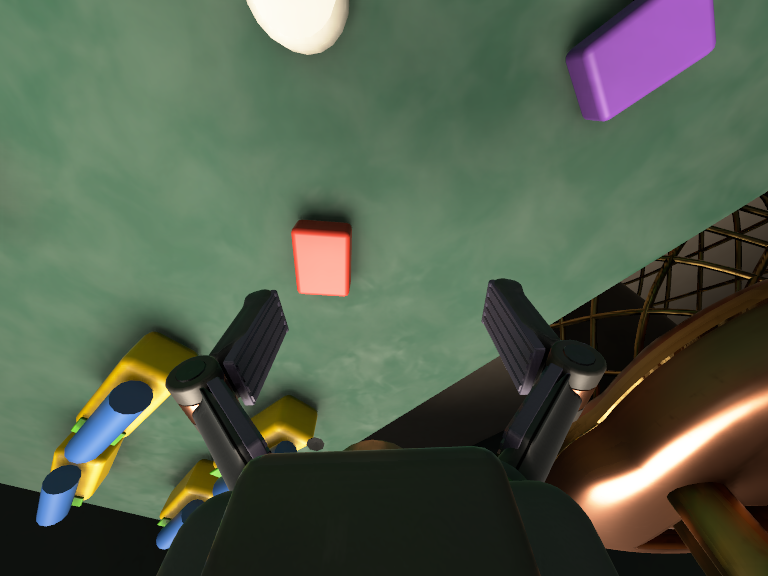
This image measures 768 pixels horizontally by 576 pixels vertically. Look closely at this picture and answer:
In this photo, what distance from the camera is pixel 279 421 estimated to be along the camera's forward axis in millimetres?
287

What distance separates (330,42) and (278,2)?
0.027 m

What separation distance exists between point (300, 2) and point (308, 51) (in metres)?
0.019

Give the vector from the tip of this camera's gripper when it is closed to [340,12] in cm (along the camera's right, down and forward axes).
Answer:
(-2.0, -13.7, -0.4)

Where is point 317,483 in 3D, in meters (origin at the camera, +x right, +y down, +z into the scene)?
(-0.007, 0.021, 0.031)

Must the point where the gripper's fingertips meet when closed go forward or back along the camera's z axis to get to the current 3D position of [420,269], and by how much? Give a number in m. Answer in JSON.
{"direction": "forward", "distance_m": 0.094}

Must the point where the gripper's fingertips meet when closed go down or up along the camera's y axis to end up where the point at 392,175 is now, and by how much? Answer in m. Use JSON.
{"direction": "up", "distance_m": 0.083}

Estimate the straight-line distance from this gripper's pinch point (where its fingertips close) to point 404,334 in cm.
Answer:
14.0

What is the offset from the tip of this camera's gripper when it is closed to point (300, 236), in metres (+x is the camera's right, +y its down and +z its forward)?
(-0.056, -0.042, 0.053)

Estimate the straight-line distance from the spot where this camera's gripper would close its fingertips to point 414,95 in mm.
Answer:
125

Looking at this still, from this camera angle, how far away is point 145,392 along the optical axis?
0.233 meters

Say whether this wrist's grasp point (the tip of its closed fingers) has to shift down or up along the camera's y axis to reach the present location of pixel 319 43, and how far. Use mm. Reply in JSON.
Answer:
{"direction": "up", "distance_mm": 128}

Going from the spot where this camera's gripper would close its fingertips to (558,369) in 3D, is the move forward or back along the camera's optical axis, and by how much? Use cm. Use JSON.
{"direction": "back", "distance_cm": 5.1}

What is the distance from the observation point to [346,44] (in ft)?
0.497

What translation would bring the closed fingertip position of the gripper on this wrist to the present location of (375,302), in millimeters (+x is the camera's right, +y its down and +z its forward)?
(-7, 5, 112)

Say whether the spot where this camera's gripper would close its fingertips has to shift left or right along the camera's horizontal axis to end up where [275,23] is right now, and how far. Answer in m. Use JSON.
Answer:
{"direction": "left", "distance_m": 0.050}

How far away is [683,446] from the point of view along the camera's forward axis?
10.18 inches

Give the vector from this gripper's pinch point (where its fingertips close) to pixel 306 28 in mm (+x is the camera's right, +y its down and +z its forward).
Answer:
(-36, -130, -3)

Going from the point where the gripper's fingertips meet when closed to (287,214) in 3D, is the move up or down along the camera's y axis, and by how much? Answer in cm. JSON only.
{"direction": "up", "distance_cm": 6.1}

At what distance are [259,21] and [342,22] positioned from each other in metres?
0.039
